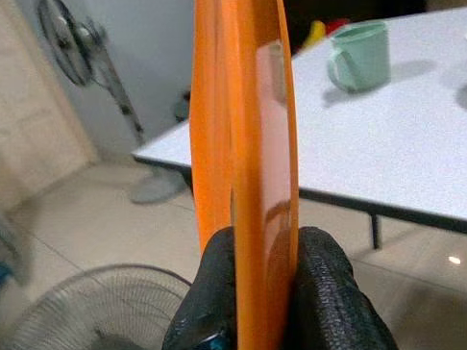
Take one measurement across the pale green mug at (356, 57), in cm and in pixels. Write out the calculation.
Actual size ≈ 8.8 cm
Edges: (328, 59), (388, 55)
Size in pixels = √((388 − 328)² + (59 − 55)²) = 60 px
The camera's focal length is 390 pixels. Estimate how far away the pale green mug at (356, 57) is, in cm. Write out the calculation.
Depth = focal length × actual size ÷ size in pixels = 390 × 8.8 ÷ 60 = 57.2 cm
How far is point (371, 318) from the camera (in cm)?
6.3
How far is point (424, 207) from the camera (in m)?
0.314
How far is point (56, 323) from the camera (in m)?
0.686
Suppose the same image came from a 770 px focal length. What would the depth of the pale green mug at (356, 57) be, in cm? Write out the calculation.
Depth = focal length × actual size ÷ size in pixels = 770 × 8.8 ÷ 60 = 112.9 cm
